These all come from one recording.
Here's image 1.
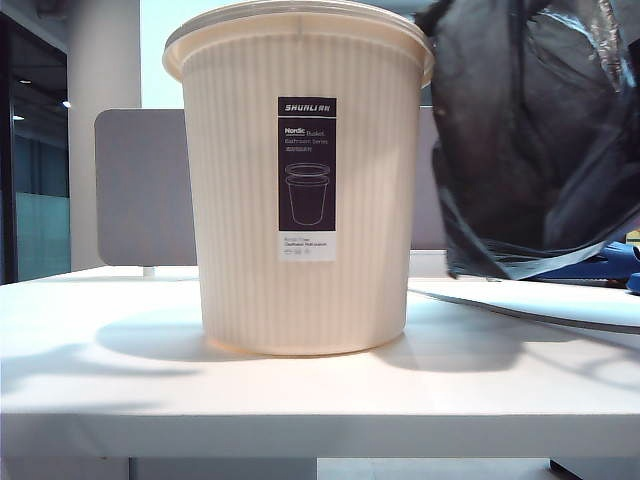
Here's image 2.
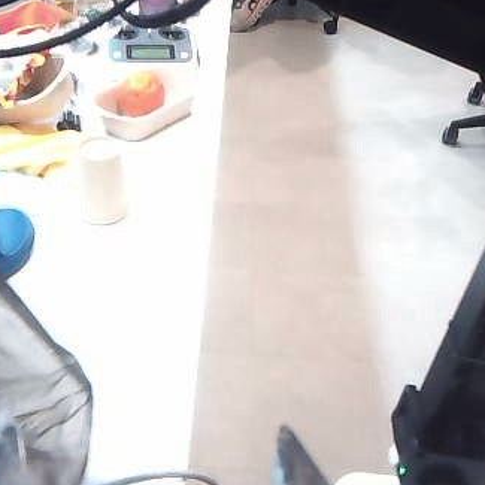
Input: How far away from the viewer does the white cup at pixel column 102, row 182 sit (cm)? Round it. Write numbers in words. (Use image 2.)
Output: eighty-five centimetres
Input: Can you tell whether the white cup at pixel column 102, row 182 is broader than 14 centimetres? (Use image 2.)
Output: nope
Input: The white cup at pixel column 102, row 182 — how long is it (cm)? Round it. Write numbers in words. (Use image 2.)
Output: eleven centimetres
